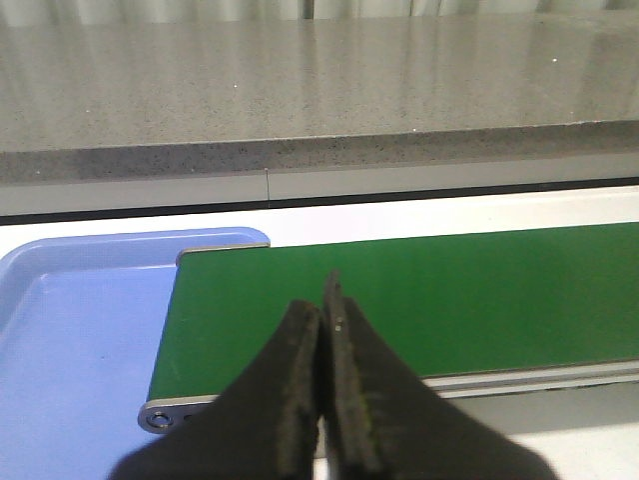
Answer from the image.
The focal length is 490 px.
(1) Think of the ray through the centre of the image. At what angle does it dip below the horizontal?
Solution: 36 degrees
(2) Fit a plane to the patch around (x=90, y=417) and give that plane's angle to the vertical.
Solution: 89 degrees
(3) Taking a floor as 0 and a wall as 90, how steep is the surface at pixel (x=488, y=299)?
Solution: 0 degrees
